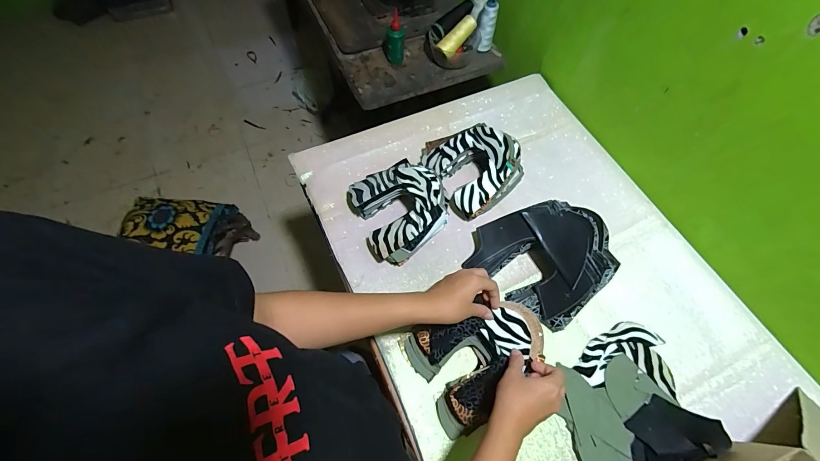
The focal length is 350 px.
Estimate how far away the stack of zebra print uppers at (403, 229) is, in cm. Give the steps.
Opposite edges: (367, 175), (407, 260)
Actual size ~ 16.8 cm
Size in the image = sqrt((407 - 367)**2 + (260 - 175)**2) = 94 px
Depth = focal length * actual size / size in the image = 350 * 16.8 / 94 = 62.6 cm
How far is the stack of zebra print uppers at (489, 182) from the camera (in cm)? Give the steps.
Opposite edges: (449, 199), (520, 146)
Actual size ~ 17.2 cm
Size in the image = sqrt((520 - 449)**2 + (199 - 146)**2) = 89 px
Depth = focal length * actual size / size in the image = 350 * 17.2 / 89 = 67.6 cm
